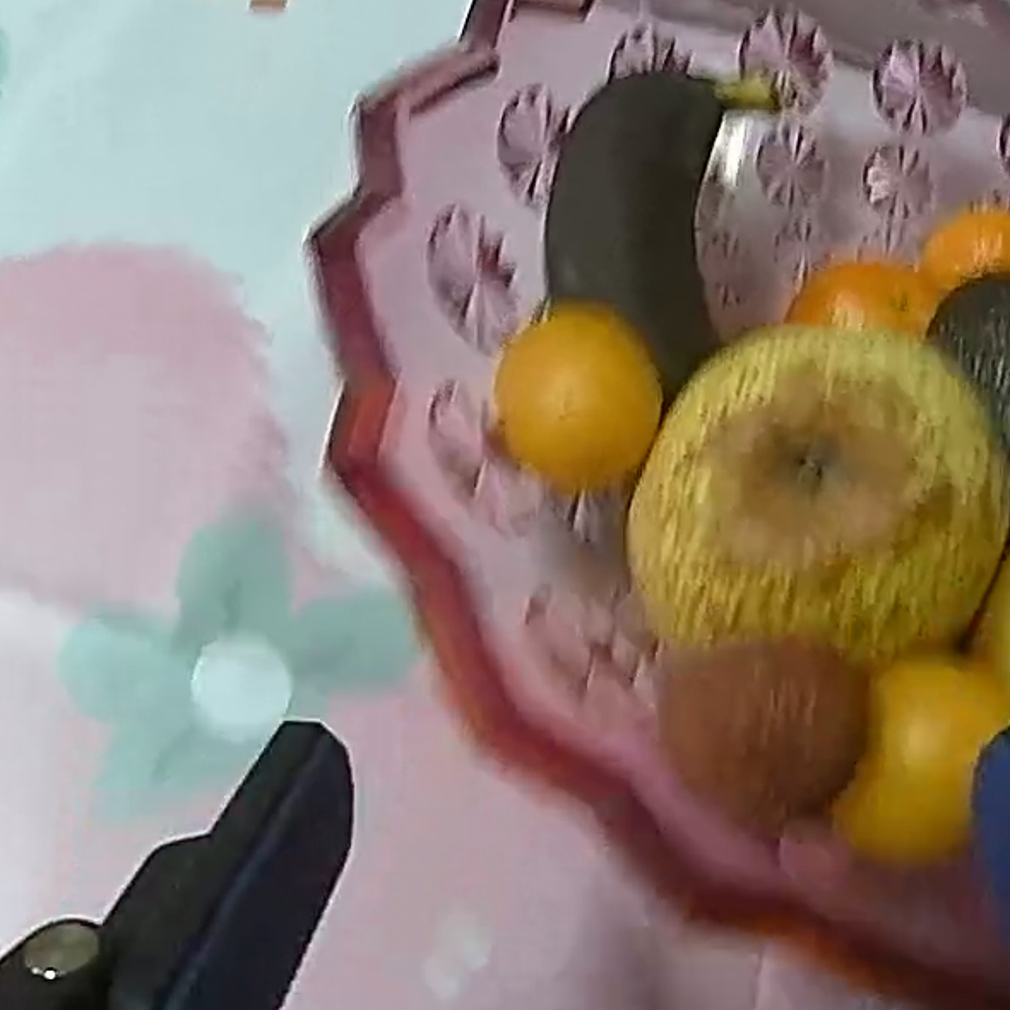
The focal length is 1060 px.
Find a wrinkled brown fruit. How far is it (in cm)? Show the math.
Location: (764, 719)
Edges: (656, 740), (867, 740)
Apparent span = 867 - 656 = 211 px
Actual span ≈ 3.1 cm
Depth = focal length · actual span / apparent span = 1060 · 3.1 / 211 = 15.6 cm
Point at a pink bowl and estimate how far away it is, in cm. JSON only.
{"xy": [452, 408], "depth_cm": 18.5}
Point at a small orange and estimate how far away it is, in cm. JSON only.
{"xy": [923, 759], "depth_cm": 15.7}
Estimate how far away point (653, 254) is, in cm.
21.5
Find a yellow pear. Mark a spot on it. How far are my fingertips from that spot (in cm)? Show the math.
Where the fingertips would meet: pixel (648, 747), depth ≈ 13.1 cm
Yellow pear: pixel (815, 497), depth ≈ 17.0 cm
Forward = object depth - fingertip depth = 17.0 - 13.1 = 3.9 cm
Right of the fingertips ≈ 2.7 cm
Down from the fingertips ≈ -3.1 cm
Straight-line distance = √(forward² + right² + down²) = √(3.9² + 2.7² + (-3.1)²) = 5.7 cm
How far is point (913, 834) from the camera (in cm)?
15.9
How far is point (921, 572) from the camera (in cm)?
16.6
